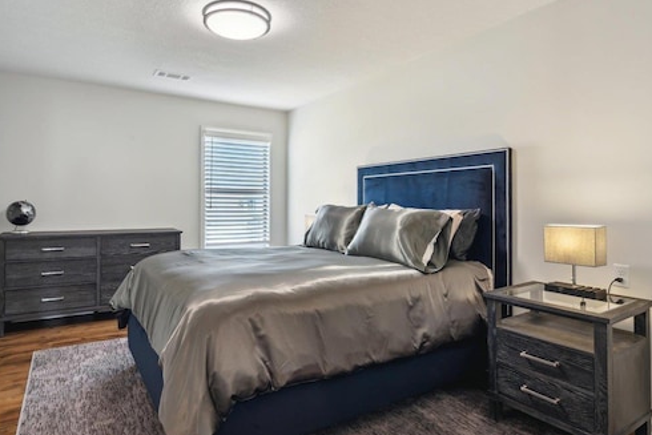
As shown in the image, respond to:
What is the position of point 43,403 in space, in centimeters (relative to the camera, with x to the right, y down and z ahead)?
(-164, 108, 235)

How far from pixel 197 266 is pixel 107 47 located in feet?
7.07

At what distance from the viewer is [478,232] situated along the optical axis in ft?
9.72

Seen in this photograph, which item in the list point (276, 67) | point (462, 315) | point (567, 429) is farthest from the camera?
point (276, 67)

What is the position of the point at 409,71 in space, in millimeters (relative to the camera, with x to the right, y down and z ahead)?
(737, -1307, 3626)

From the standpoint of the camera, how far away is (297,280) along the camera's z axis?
207 cm

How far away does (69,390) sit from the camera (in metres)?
2.51

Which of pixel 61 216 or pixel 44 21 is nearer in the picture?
pixel 44 21

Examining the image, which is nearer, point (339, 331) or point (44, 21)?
point (339, 331)

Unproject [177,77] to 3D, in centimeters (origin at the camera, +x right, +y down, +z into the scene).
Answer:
(-151, -142, 408)

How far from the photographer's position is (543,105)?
263 cm

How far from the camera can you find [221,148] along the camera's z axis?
17.0 feet

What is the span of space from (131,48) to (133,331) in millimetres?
2266

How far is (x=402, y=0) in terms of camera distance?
8.29 feet

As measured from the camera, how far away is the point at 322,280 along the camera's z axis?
2123mm

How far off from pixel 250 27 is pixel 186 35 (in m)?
0.68

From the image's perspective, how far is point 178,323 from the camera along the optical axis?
1732 millimetres

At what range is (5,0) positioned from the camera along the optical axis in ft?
8.20

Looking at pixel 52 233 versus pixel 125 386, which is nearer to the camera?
pixel 125 386

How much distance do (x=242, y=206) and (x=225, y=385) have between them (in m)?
3.92

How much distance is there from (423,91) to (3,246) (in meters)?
3.94

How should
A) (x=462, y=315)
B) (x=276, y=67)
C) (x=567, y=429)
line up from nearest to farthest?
(x=567, y=429), (x=462, y=315), (x=276, y=67)

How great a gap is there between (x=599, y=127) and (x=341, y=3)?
170 cm
